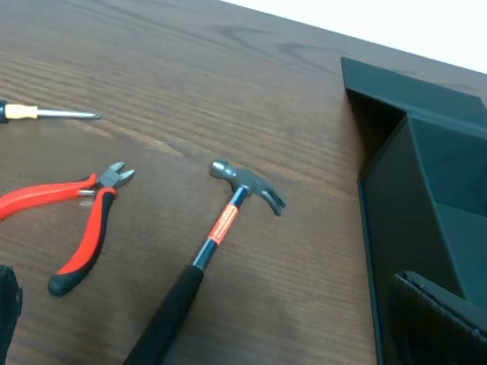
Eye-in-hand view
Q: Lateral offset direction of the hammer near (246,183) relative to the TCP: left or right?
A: Right
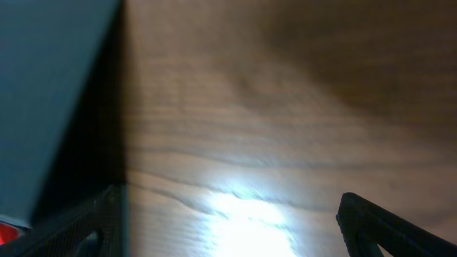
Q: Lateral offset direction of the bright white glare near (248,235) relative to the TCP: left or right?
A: Right
